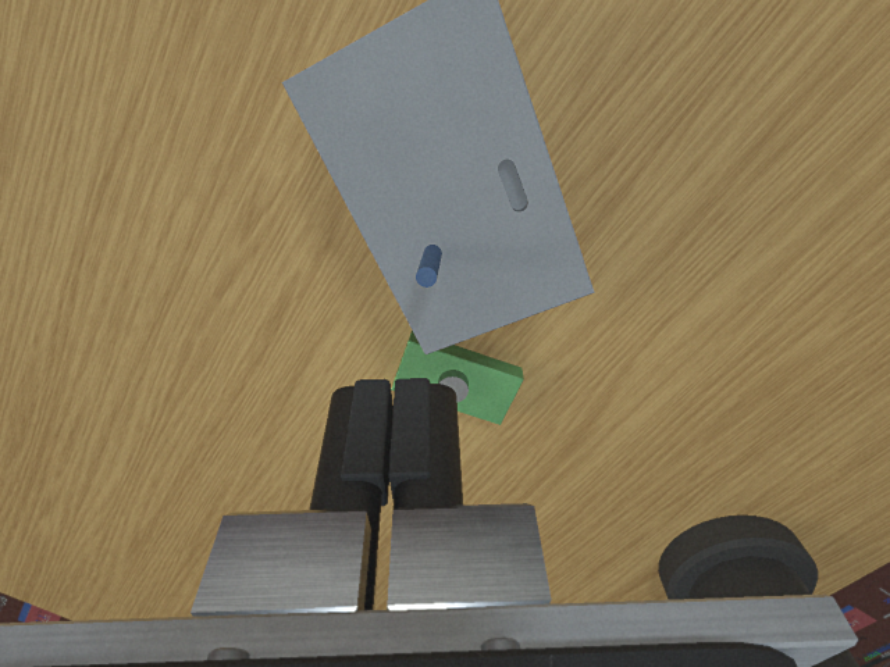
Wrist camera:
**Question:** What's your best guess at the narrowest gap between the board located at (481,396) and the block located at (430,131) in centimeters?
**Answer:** 2.0

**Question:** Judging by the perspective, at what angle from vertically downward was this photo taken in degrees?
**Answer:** 27

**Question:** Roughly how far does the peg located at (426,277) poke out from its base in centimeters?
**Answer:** 2.6

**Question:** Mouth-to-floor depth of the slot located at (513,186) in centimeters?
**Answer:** 0.4

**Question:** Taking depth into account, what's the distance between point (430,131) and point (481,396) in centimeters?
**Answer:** 14.1

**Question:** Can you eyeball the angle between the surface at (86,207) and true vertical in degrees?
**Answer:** 90

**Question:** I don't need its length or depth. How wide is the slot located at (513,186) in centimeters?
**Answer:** 0.6

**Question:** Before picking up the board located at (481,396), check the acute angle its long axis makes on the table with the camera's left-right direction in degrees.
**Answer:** 19

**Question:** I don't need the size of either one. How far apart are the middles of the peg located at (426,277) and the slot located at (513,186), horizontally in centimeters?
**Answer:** 3.6

